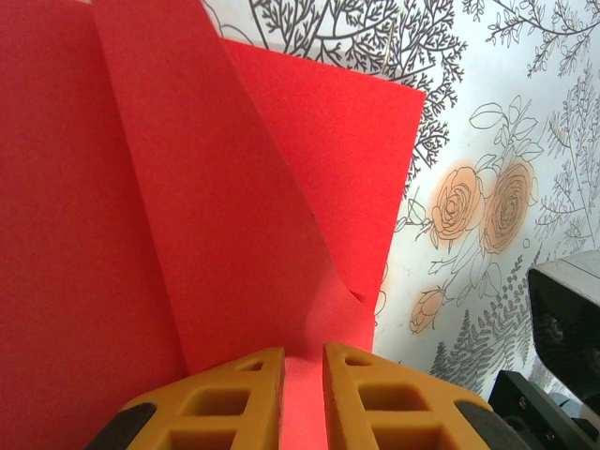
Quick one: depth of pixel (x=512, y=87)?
12.6 cm

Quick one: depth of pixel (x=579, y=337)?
11.9 cm

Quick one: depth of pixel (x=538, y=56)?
13.0 cm

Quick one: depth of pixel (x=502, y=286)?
17.3 cm

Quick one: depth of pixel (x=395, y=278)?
11.6 cm

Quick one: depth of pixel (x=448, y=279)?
13.8 cm

